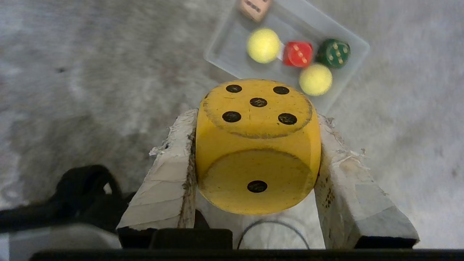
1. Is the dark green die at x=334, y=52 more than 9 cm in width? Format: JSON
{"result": false}
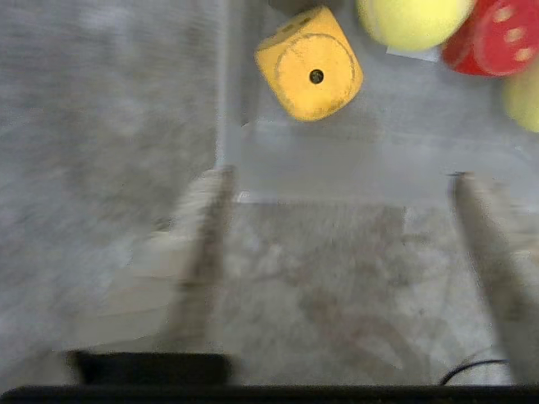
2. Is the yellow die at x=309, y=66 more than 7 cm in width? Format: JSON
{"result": false}
